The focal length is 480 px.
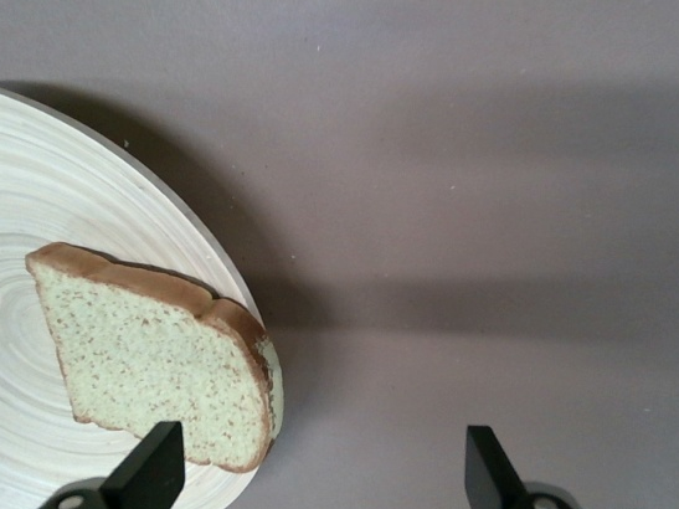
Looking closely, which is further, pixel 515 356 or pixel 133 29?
pixel 515 356

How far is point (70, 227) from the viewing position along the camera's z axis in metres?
0.251

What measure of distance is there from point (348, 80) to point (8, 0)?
16.7 centimetres

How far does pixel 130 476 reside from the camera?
11.8cm

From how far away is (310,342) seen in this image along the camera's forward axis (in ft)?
0.921

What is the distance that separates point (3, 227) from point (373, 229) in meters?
0.196

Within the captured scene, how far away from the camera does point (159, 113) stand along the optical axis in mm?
243

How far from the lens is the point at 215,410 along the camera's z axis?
24.4cm

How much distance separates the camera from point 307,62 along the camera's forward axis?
0.221 metres

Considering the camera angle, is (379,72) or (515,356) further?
(515,356)

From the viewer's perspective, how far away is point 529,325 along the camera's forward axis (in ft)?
0.826

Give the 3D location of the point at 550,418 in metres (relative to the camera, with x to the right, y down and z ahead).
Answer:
(0.123, 0.096, 0.272)

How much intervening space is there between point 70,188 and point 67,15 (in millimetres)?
82

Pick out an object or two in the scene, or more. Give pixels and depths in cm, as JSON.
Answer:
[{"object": "plate", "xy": [35, 209], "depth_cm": 24.8}, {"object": "bread", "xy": [153, 363], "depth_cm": 24.9}]

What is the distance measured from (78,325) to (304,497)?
0.189 m

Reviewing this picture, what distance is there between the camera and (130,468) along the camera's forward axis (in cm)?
12.2

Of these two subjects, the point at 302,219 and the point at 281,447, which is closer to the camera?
the point at 302,219

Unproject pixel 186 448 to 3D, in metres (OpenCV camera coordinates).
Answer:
(-0.084, 0.108, 0.267)
